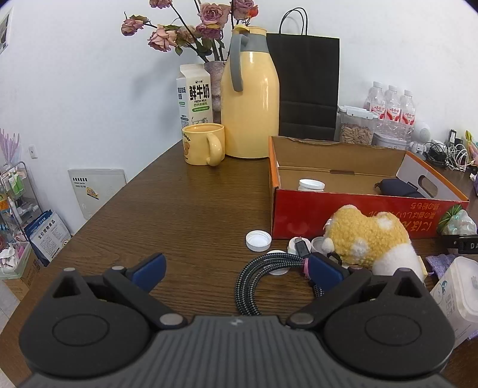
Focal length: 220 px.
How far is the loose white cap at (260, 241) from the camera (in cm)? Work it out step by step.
Actual span ≈ 3.0 cm
Opposite edges: (245, 241), (271, 241)
Span in pixels = 271 - 245 = 26 px
Distance = focal length * actual span / span in pixels = 220 * 3.0 / 26 = 25.4 cm
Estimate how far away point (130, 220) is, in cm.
30.9
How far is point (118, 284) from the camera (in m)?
0.076
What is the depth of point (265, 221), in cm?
30.7
